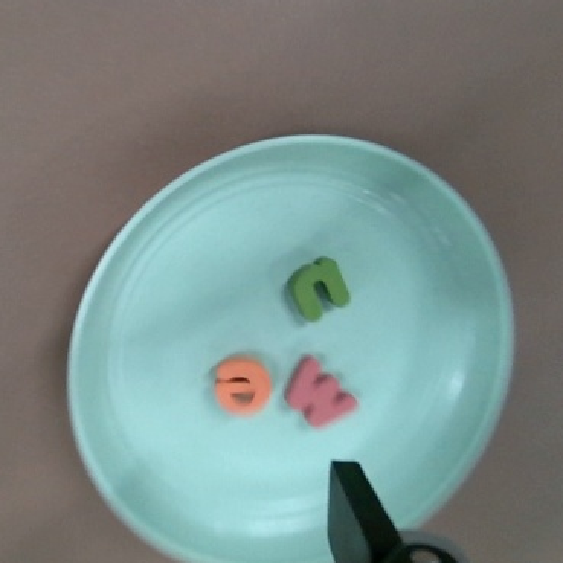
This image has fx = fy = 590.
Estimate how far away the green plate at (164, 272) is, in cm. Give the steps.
Real size ≈ 20.0 cm
Opposite edges: (84, 462), (495, 249)
Size in the image = √((495 - 84)² + (462 - 249)²) = 463 px
Distance = focal length · real size / size in the image = 590 · 20.0 / 463 = 25.5 cm
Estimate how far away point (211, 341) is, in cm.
26.6
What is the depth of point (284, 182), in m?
0.252
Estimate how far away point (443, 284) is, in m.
0.273
